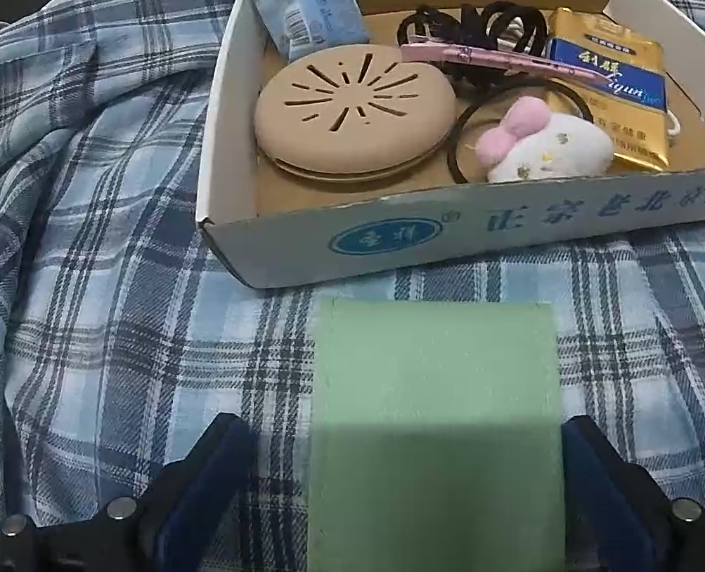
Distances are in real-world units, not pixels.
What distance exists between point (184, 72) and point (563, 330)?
21.7cm

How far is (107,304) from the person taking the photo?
0.471 feet

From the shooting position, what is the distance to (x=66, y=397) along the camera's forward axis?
12.9cm

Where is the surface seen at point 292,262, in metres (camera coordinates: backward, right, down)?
(-0.124, -0.017, -0.007)

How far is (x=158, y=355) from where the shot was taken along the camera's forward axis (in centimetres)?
13.1

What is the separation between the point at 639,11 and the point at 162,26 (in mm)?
285

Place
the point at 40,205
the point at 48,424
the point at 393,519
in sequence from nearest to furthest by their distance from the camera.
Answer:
the point at 393,519
the point at 48,424
the point at 40,205

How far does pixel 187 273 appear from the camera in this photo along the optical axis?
14.7cm

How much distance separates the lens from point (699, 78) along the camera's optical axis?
157 mm

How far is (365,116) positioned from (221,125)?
0.054 metres

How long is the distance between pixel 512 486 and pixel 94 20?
294 mm

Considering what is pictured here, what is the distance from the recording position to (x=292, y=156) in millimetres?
148

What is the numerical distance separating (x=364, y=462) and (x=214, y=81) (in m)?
0.133

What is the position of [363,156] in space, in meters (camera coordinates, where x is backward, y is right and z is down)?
(-0.144, 0.003, -0.044)

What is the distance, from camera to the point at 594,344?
0.389ft

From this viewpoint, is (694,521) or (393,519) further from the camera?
(393,519)

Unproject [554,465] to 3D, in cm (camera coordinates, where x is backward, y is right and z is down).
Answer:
(-9.9, 5.3, 4.8)

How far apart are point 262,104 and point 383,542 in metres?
0.156

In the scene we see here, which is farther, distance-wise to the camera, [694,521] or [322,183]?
[322,183]

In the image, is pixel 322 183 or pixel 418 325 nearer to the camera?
pixel 418 325

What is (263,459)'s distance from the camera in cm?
11.4

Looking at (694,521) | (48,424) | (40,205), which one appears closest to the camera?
(694,521)

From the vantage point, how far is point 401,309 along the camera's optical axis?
0.417 feet
